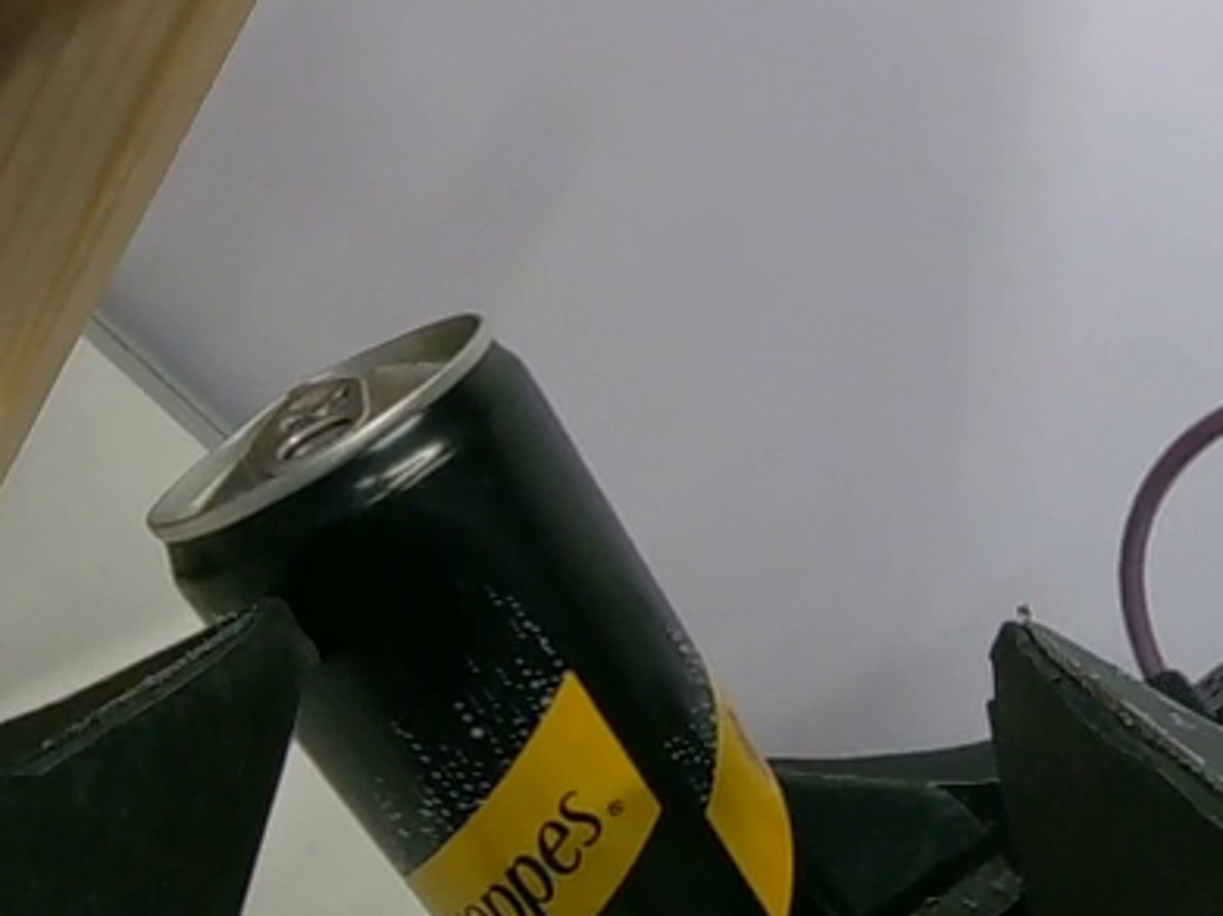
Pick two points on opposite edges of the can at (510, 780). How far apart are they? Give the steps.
Actual size ≈ 5.2 cm
Endpoints: (398, 867), (690, 642)
Apparent size = √((690 - 398)² + (867 - 642)²) = 369 px
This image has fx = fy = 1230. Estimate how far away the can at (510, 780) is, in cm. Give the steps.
Distance from the camera = focal length · actual size / apparent size = 1230 · 5.2 / 369 = 17.3 cm
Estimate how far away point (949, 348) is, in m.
0.747
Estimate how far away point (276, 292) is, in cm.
86.7
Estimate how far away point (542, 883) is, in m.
0.168
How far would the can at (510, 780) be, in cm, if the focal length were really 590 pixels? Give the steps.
Distance from the camera = focal length · actual size / apparent size = 590 · 5.2 / 369 = 8.3 cm
